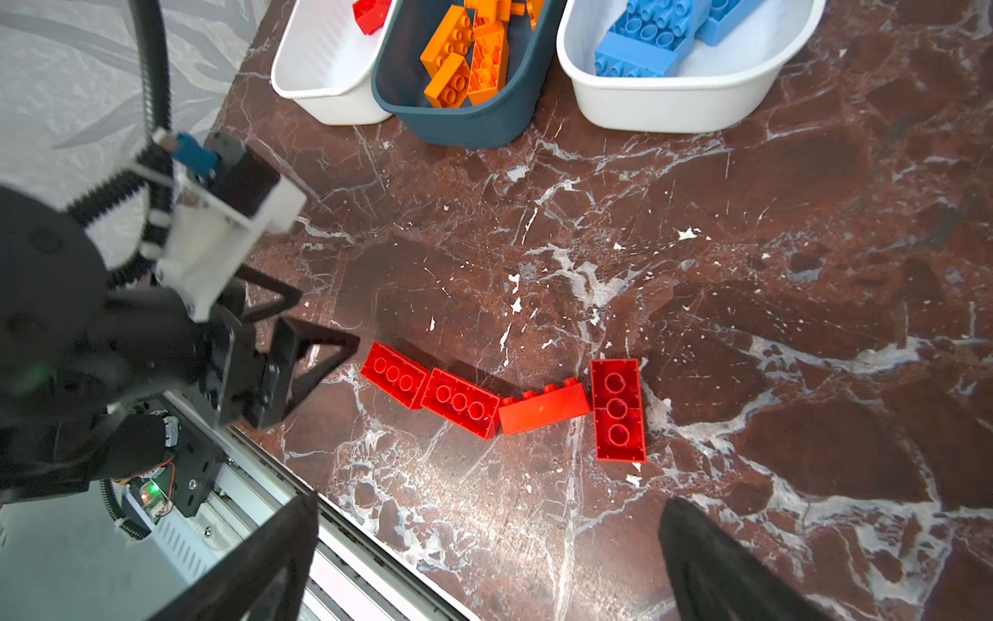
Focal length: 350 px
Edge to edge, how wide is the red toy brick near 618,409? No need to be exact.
Around 3 centimeters
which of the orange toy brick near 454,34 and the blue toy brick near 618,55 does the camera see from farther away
The orange toy brick
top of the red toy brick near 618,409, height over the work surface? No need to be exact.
Around 2 centimeters
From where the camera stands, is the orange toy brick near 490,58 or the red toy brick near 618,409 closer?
The red toy brick
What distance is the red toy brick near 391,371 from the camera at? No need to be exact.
Around 31 centimeters
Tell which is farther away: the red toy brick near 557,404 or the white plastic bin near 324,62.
The white plastic bin
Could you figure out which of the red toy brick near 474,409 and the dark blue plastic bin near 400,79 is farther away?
The dark blue plastic bin
